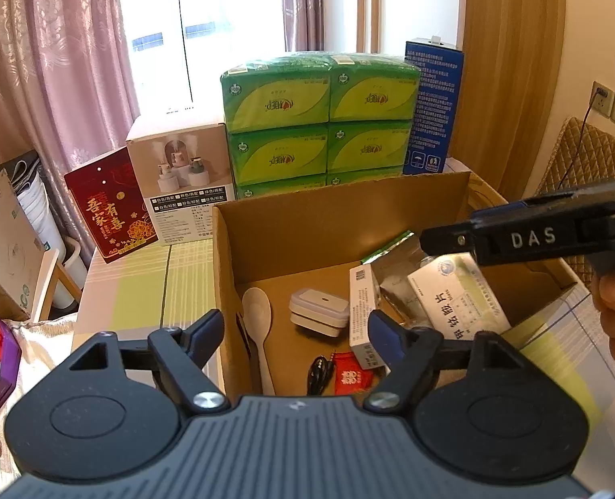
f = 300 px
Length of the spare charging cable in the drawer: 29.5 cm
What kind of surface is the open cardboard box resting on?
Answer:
It's resting on a table covered with a checked cloth.
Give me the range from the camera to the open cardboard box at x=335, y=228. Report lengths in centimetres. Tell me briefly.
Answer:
Somewhere near 35.7 cm.
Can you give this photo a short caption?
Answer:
A black gripper reaches towards an open cardboard box of household items on a table by a window.
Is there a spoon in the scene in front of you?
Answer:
Yes, there is a spoon standing inside the cardboard box.
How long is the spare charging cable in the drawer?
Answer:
The spare charging cable is 29.5 cm long.
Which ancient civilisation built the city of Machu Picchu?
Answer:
Machu Picchu was built by the Inca.
